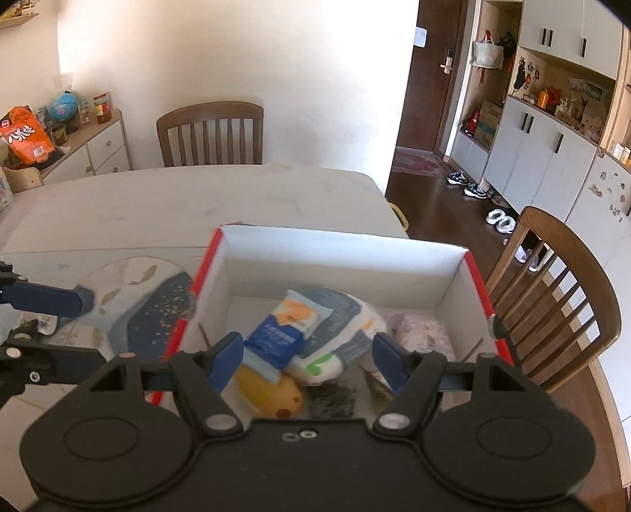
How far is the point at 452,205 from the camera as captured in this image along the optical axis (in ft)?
6.884

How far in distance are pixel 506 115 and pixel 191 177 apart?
92.51 inches

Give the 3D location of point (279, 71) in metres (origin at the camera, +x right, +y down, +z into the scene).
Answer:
(-0.121, -0.801, 0.988)

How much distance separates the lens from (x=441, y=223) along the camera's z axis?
1904 mm

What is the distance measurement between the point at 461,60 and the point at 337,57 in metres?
2.081

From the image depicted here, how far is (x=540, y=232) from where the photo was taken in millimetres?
595

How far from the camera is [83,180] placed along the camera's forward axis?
59.5 centimetres

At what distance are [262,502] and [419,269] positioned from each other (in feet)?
1.032

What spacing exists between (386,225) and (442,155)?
2800mm

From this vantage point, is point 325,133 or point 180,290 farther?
point 325,133

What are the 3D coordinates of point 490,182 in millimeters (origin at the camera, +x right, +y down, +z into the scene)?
(1542, -732, 2070)

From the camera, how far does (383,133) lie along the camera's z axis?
1.197 meters

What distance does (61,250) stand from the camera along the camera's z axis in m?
0.406

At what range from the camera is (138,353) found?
0.963 ft

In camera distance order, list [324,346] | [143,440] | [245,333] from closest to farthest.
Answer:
[143,440]
[324,346]
[245,333]

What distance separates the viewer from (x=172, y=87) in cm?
97.7

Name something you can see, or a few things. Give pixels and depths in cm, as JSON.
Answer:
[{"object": "yellow fruit", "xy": [272, 394], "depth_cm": 23.4}, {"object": "blue snack packet", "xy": [278, 335], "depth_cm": 25.7}, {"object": "pale purple packet", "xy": [422, 331], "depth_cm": 27.6}]

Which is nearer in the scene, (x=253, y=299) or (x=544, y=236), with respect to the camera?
(x=253, y=299)
